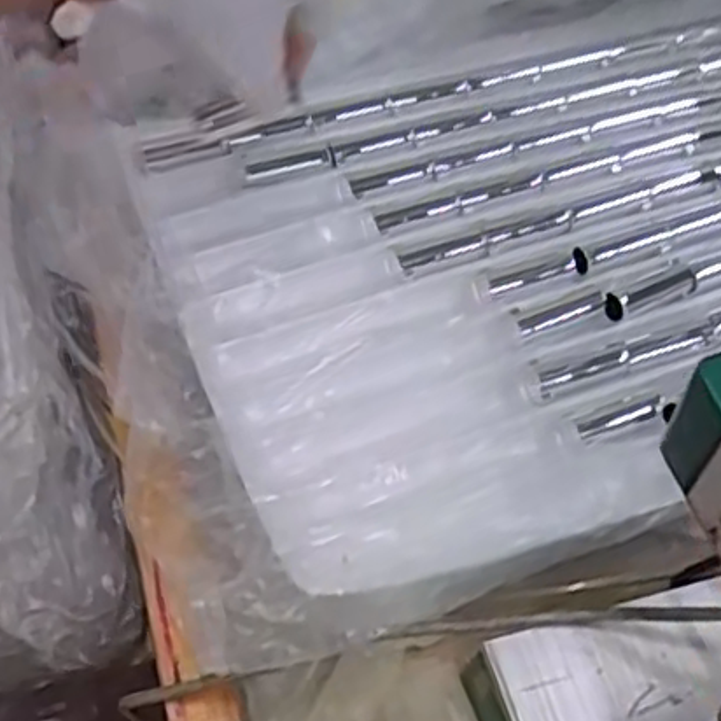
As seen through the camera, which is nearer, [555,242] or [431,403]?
[431,403]

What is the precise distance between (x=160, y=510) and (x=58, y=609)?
0.064 meters

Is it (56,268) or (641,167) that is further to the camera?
(641,167)

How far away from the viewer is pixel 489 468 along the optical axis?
0.438m

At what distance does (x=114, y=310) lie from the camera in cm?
45.7

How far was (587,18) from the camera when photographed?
62.8 cm

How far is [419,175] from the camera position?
0.545 metres

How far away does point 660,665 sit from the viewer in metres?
0.381

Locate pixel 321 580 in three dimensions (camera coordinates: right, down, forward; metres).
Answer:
(-0.015, 0.085, 0.381)

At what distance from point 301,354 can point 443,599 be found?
5.54 inches

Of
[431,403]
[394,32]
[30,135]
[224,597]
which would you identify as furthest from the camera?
[394,32]

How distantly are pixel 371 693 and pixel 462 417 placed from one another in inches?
5.18

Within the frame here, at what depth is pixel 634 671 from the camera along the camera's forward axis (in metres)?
0.381

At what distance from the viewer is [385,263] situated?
50.8 centimetres

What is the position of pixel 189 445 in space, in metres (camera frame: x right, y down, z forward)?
(-0.073, 0.036, 0.425)

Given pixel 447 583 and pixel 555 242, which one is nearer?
pixel 447 583

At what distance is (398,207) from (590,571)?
214 millimetres

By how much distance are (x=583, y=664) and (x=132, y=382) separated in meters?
0.229

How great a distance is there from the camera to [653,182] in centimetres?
54.8

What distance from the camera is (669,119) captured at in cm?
58.5

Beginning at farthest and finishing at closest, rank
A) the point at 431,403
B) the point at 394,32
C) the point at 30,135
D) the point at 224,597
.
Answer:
the point at 394,32
the point at 30,135
the point at 431,403
the point at 224,597

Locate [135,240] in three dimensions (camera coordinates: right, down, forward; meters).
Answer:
(-0.112, -0.059, 0.503)

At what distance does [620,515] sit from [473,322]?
0.122 m
